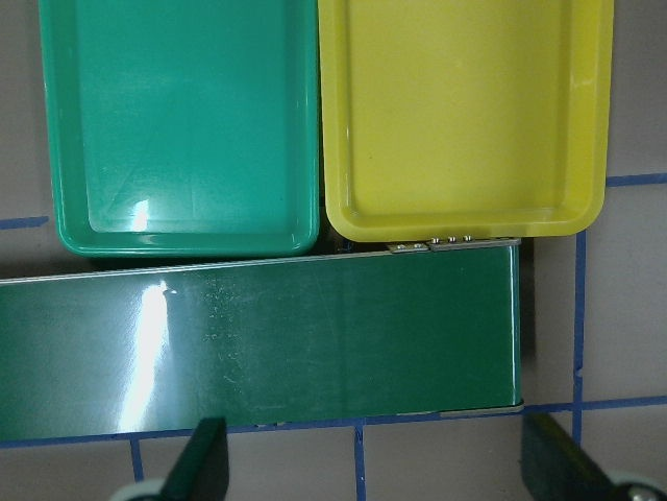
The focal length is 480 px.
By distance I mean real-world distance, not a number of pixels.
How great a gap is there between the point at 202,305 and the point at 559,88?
0.394 m

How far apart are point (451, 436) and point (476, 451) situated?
3.3 centimetres

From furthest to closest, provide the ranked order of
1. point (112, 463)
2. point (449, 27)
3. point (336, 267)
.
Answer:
point (112, 463) → point (449, 27) → point (336, 267)

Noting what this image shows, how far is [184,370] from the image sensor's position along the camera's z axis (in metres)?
0.444

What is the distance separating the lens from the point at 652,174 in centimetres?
48.4

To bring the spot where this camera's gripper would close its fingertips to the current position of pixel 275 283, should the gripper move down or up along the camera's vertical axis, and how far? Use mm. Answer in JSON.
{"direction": "up", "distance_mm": 29}

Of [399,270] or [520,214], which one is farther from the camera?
[520,214]

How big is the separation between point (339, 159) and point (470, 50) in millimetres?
165

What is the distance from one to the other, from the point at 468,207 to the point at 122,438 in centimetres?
44.6

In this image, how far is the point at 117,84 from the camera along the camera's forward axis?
0.467 meters

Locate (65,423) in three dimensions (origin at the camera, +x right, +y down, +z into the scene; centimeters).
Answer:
(-25.5, 16.2, 45.4)

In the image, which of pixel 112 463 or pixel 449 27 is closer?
pixel 449 27

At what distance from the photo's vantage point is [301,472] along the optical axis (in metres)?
0.537

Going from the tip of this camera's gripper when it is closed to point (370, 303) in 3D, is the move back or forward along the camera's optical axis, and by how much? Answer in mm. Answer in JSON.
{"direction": "forward", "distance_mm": 272}

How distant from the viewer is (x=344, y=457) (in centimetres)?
53.4

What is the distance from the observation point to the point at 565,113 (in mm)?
469

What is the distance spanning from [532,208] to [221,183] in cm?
31.2

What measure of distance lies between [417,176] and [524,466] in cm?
36.8

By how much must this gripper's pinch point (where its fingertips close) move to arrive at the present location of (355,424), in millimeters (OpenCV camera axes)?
(10, 131, 367)

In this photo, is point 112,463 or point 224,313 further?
point 112,463

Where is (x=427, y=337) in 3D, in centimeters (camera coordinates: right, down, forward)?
(8.3, 7.9, 43.8)

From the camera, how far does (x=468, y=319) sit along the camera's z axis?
43.6cm

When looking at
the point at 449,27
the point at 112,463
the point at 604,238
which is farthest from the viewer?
the point at 112,463

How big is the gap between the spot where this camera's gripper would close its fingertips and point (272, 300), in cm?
28.0

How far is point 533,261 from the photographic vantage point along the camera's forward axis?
498 mm

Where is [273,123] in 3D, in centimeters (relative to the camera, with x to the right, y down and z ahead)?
(-6.1, -12.4, 47.4)

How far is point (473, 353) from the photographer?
440mm
